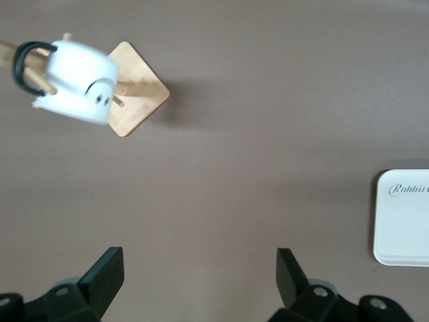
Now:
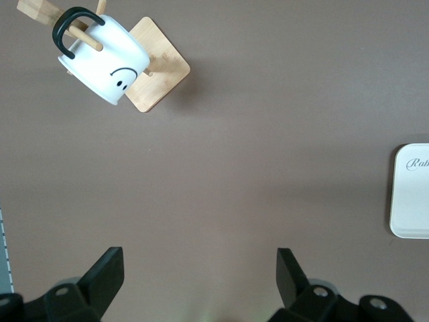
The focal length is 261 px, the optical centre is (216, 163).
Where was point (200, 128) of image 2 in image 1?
[179, 152]
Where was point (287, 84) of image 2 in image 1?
[266, 109]
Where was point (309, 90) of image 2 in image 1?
[289, 114]
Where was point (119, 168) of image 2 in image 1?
[99, 192]
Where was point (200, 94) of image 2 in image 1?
[179, 118]
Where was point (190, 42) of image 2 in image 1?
[168, 66]
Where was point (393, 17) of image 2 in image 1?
[370, 43]
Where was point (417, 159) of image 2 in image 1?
[400, 185]
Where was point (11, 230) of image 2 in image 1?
out of view
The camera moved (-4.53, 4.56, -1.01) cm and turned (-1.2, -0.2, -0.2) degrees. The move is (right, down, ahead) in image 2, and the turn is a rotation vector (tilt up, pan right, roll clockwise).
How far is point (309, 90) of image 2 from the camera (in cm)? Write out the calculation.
Match in image 1: (289, 114)
Lens distortion: small
Without the rotation = (289, 114) rotated by (1.2, 0.2, 0.2) degrees = (290, 109)
Disparity in x = 290 − 309 = -19 px
Pixels from centre = 290 − 216 = 74 px
Depth = (focal length × move right − pixels from centre × move ahead) / disparity = (261 × (-4.53) − 74 × (-1.01)) / (-19) = (-1182.33 − (-74.74)) / (-19) = -1107.59 / (-19) = 58.3 cm
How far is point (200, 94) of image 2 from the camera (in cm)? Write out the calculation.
Match in image 1: (179, 118)
Lens distortion: small
Without the rotation = (179, 118) rotated by (1.2, 0.2, 0.2) degrees = (180, 112)
Disparity in x = 180 − 200 = -20 px
Pixels from centre = 180 − 216 = -36 px
Depth = (focal length × move right − pixels from centre × move ahead) / disparity = (261 × (-4.53) − (-36) × (-1.01)) / (-20) = (-1182.33 − 36.36) / (-20) = -1218.69 / (-20) = 60.9 cm
